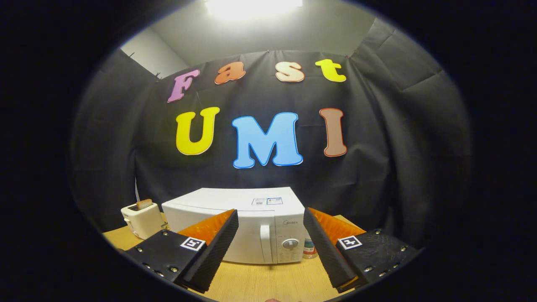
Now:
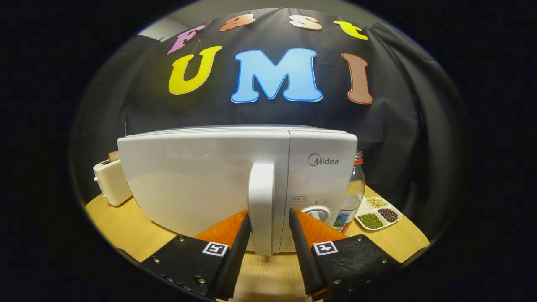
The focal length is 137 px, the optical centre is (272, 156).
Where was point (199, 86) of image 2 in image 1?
[206, 150]
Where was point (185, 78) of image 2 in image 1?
[191, 139]
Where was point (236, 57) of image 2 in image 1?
[233, 123]
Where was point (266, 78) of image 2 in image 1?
[259, 147]
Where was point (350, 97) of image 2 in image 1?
[326, 153]
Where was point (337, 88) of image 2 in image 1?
[315, 146]
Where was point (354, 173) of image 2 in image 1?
hidden
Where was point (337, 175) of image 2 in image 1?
[300, 228]
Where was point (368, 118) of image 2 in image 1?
[344, 165]
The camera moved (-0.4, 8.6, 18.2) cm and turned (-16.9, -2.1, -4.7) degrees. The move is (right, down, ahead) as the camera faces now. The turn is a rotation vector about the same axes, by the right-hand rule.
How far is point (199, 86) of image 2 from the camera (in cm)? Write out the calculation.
Match in image 1: (206, 150)
Lens distortion: too large to triangulate
Estimated depth ≈ 47.0 cm
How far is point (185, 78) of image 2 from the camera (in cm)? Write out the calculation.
Match in image 1: (191, 139)
Lens distortion: too large to triangulate
Estimated depth ≈ 45.7 cm
